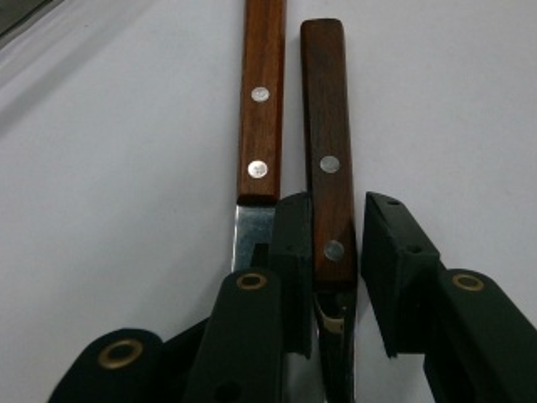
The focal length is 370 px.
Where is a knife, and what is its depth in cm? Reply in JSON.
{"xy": [264, 24], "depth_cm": 13.2}
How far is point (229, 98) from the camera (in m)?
0.133
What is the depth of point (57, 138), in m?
0.127
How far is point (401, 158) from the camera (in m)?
0.125
